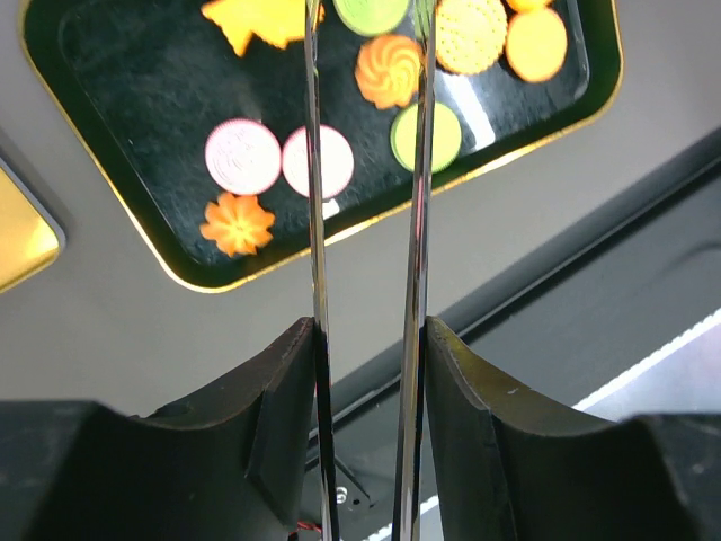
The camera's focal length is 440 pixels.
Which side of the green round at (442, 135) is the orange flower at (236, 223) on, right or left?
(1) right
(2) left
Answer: 2
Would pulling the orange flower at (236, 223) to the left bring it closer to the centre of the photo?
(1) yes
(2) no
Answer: 2
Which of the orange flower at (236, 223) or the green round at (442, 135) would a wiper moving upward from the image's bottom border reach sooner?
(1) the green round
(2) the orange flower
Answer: 2
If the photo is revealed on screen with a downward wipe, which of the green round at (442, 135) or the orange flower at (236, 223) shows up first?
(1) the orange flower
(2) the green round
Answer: 2
